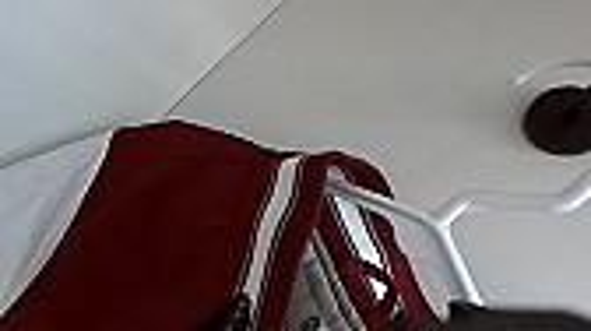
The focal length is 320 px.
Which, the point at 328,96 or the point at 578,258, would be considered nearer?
the point at 578,258

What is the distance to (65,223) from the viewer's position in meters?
0.255

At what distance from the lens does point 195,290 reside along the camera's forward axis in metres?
0.199

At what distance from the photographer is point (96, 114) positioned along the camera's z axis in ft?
0.993

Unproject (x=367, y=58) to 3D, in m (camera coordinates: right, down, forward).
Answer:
(0.064, -0.098, 0.266)

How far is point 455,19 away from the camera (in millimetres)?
244

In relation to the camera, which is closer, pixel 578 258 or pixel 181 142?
pixel 578 258

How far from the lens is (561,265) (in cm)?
18.2

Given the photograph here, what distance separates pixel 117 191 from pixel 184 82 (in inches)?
5.41

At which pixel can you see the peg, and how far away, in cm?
[557,117], 19.7 cm

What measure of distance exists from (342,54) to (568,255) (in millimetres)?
213

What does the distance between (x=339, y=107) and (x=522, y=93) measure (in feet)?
0.419

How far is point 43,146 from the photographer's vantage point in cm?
29.3

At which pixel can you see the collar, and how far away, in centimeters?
(290, 202), 17.9 centimeters

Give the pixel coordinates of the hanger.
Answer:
[445,220]

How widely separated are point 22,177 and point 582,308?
40.3 cm

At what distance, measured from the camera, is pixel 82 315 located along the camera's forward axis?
225mm

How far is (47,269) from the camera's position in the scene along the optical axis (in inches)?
9.68

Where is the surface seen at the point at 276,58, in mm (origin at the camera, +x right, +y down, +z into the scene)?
(-15, -112, 306)
